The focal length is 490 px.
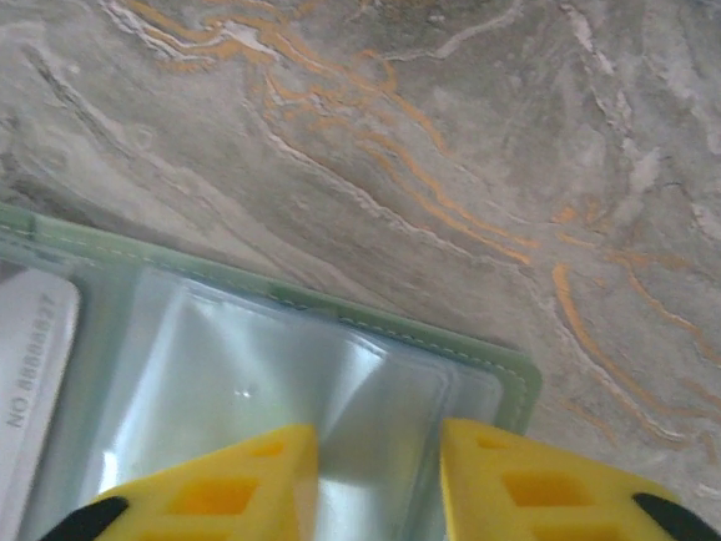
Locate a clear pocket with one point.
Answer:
(287, 387)

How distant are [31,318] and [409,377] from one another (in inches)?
2.89

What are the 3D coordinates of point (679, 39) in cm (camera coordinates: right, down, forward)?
(6.6, -4.8, 9.6)

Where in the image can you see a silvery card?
(11, 374)

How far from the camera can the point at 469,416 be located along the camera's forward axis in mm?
102

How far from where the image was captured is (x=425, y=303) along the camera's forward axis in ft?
0.330

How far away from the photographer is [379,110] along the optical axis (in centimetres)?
9.5

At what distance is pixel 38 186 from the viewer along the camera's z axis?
93 millimetres

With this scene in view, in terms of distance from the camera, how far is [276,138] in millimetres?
94

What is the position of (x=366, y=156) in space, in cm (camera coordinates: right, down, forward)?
(0.1, -2.3, 9.6)

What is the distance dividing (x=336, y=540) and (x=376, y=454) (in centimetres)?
2.0

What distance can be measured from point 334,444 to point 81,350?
53mm

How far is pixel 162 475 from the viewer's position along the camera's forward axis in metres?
0.073

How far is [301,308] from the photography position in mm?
99

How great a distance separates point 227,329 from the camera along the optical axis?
0.313 ft

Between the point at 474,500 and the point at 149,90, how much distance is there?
0.296 ft
